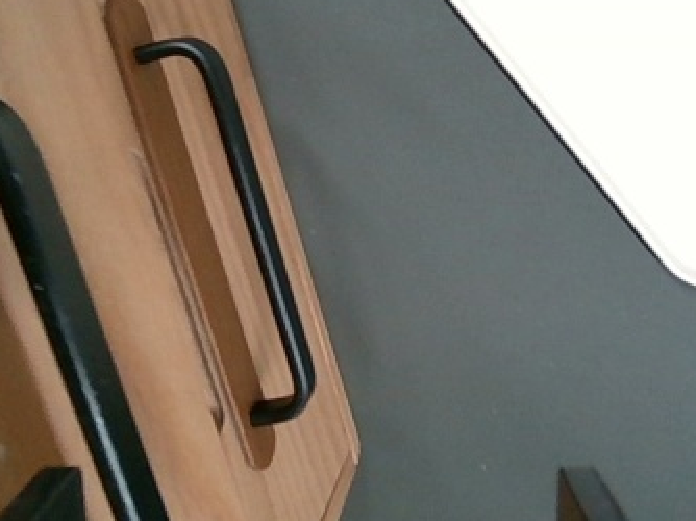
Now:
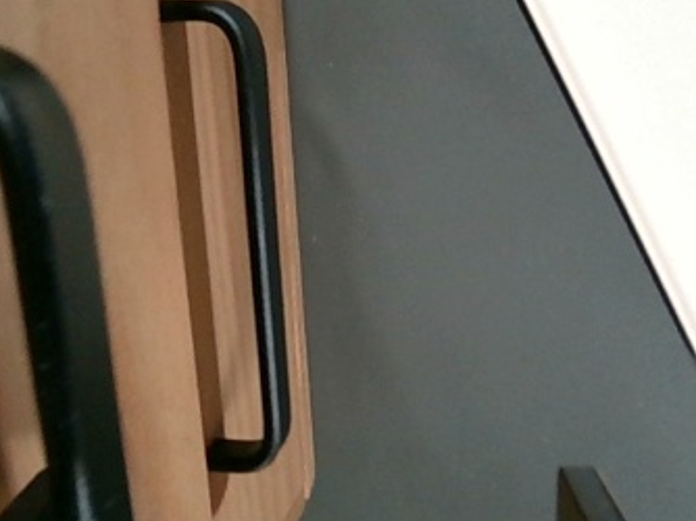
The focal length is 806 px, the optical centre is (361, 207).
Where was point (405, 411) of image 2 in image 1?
[425, 367]
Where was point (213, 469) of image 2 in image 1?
[255, 425]
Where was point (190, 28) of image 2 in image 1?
[165, 66]
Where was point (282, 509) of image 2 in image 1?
[333, 470]
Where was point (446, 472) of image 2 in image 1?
[473, 413]
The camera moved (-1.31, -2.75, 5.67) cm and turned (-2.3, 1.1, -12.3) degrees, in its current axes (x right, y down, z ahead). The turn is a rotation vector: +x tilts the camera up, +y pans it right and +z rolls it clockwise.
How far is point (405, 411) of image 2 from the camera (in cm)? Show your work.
Same point in image 1: (425, 367)
Lens distortion: small
Without the rotation = (425, 367) rotated by (2.3, -1.1, 12.3) degrees = (377, 342)
Shift in y = 342 - 411 = -69 px
Pixels from centre = 342 - 207 = 135 px
Depth = (focal length * move down - pixels from centre * move ahead) / shift = (806 * (-2.75) - 135 * 5.67) / (-69) = (-2216.5 - 765.45) / (-69) = -2981.95 / (-69) = 43.2 cm
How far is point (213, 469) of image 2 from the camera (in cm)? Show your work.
Same point in image 1: (255, 425)
Lens distortion: small
Without the rotation = (255, 425) rotated by (2.3, -1.1, 12.3) degrees = (200, 363)
Shift in y = 363 - 469 = -106 px
Pixels from centre = 363 - 207 = 156 px
Depth = (focal length * move down - pixels from centre * move ahead) / shift = (806 * (-2.75) - 156 * 5.67) / (-106) = (-2216.5 - 884.52) / (-106) = -3101.02 / (-106) = 29.3 cm
